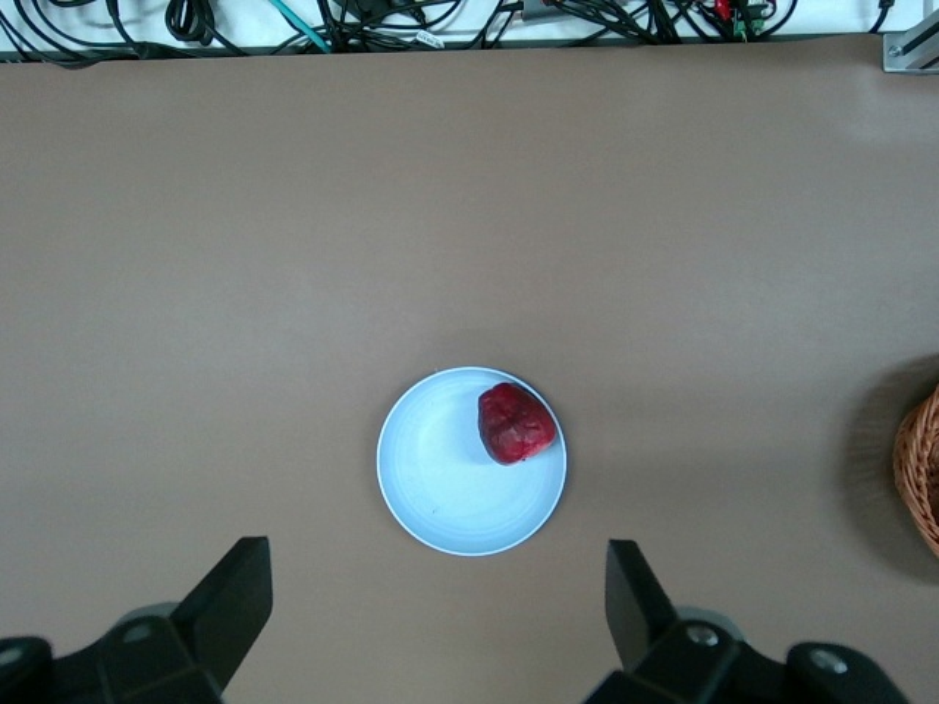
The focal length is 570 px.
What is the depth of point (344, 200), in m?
0.626
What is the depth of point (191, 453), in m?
0.630
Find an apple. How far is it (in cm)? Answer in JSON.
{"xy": [514, 423], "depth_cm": 54.4}
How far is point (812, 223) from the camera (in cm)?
61.6
